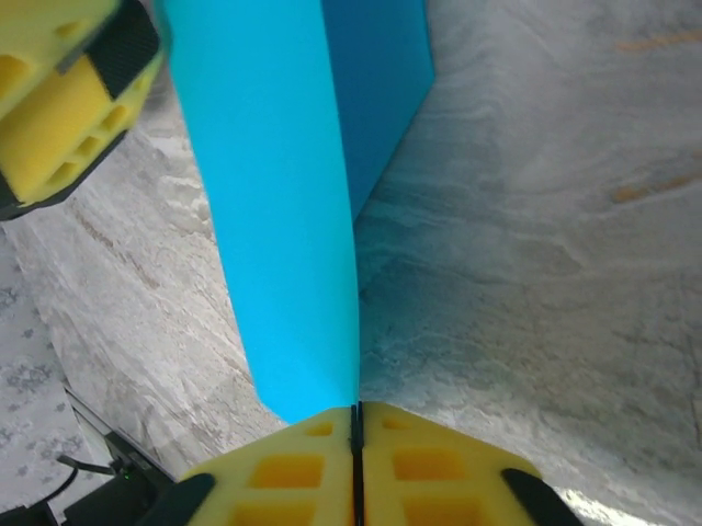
the spot at pixel (466, 365) distance from viewpoint:
10.2 cm
depth reading for the spot at pixel (162, 401):
28.9 cm
the spot at pixel (683, 435) observed depth:
7.4 cm
the spot at pixel (497, 277) farther than the spot at pixel (586, 72) by:
2.2 cm
depth of the spot at pixel (218, 45):
9.8 cm
real distance the spot at pixel (432, 329) to the spot at pixel (586, 72):
6.3 cm
